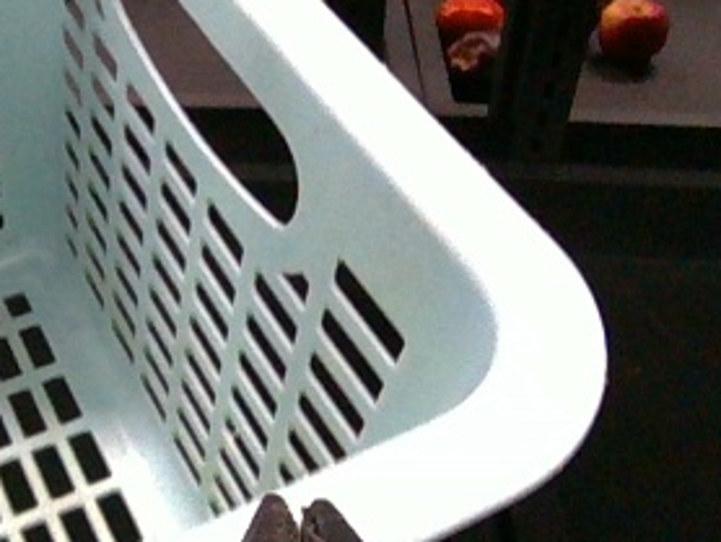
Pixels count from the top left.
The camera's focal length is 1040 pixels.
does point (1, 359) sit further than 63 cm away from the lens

no

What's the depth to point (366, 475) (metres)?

0.152 m

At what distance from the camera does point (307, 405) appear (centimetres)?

25.9 cm

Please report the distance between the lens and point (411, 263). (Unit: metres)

0.198 m

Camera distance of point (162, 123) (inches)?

11.3 in

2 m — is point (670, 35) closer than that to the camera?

yes

